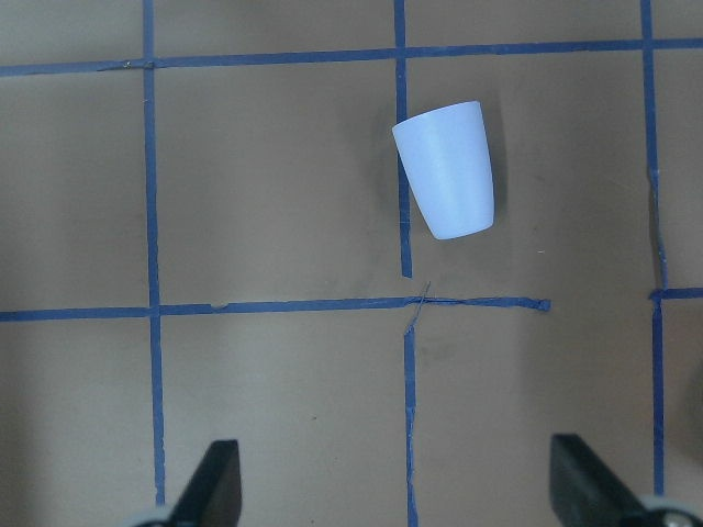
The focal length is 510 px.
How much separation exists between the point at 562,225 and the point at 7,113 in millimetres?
546

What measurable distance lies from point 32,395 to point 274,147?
337 mm

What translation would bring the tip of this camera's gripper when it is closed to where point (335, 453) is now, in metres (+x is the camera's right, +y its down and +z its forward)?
(-0.029, 0.124, 0.331)

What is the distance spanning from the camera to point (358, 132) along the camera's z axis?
1.602ft

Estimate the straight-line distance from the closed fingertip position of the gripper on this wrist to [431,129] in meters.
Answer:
0.312

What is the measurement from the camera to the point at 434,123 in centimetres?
41.5

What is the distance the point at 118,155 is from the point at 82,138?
3.8cm

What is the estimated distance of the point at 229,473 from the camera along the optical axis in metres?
0.133

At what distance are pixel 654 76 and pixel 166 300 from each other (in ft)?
1.683

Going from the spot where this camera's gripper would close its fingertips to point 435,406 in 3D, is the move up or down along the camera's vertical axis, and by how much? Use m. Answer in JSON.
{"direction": "down", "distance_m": 0.078}

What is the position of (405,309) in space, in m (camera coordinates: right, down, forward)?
(0.051, 0.042, 0.489)

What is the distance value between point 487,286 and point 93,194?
38.8cm

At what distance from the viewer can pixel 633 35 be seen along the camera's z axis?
0.483 metres

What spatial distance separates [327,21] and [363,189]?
16.4 cm

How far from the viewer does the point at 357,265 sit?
490mm

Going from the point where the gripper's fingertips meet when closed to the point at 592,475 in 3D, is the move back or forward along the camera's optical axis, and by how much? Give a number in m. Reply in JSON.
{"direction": "back", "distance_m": 0.040}

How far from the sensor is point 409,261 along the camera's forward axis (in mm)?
489

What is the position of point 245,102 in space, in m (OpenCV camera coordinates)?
(-0.103, -0.156, 0.488)

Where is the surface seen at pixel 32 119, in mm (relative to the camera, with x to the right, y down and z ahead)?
(-310, -142, 491)

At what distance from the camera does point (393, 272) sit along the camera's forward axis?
1.606 ft

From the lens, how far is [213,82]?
48.8 centimetres

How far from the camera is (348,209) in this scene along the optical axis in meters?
0.489
